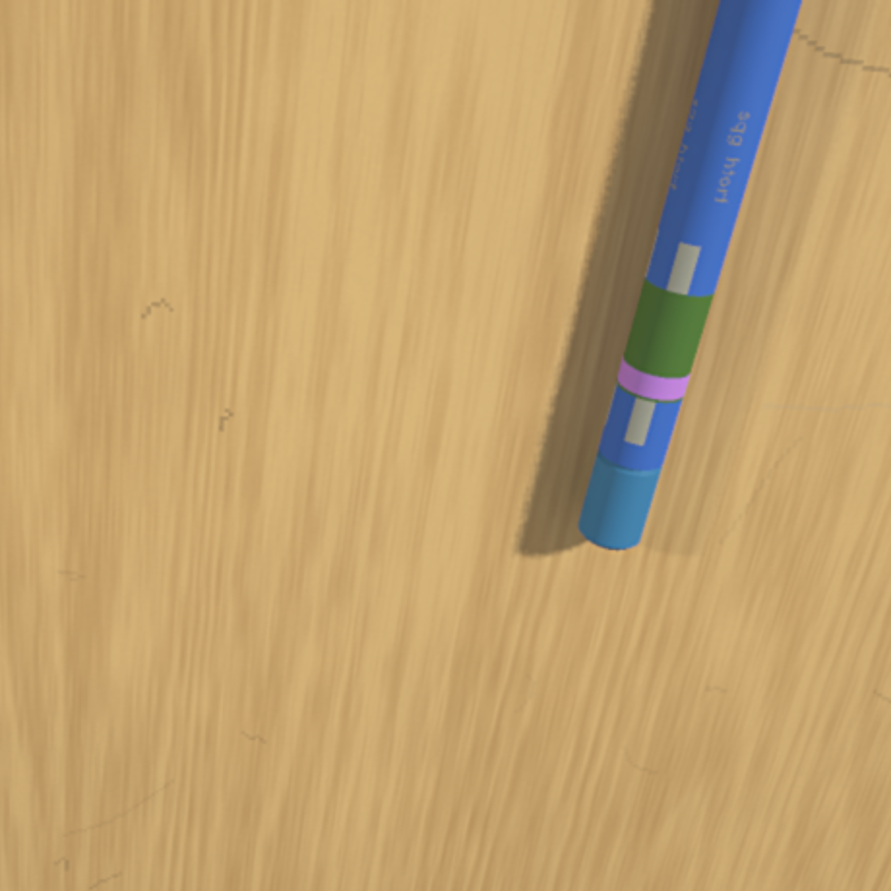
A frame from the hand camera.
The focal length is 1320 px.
How far left or right should I steer the arm to line up with the pen?
A) 0.05 m right
B) 0.05 m left

A

Sideways, where's the point at (667, 624) compared to the fingertips?
A) 0.06 m left
B) 0.06 m right

B

Distance from the jaw tips to the pen along the approach axis?
A) 0.16 m
B) 0.10 m
C) 0.06 m
D) 0.27 m

B

How much reach is still needed along the approach axis to get level with the point at (347, 283)?
A) 0.18 m
B) 0.10 m

B

